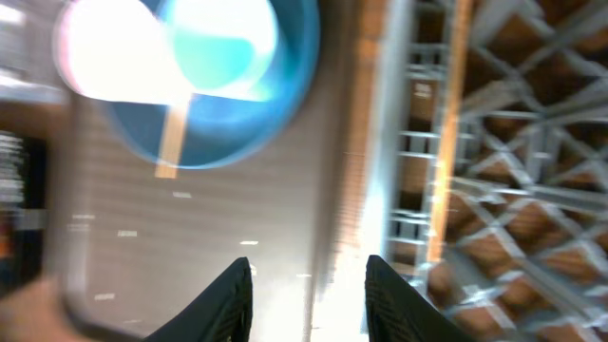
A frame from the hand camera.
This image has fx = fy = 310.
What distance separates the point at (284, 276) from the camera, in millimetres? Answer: approx. 282 mm
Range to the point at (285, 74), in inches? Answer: approx. 10.1 in
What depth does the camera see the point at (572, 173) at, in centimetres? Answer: approx. 21.1 cm
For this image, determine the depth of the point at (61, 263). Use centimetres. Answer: approx. 34.9 cm
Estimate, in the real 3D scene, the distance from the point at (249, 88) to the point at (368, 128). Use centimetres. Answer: approx. 10.9 cm
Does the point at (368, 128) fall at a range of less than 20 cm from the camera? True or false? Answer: false
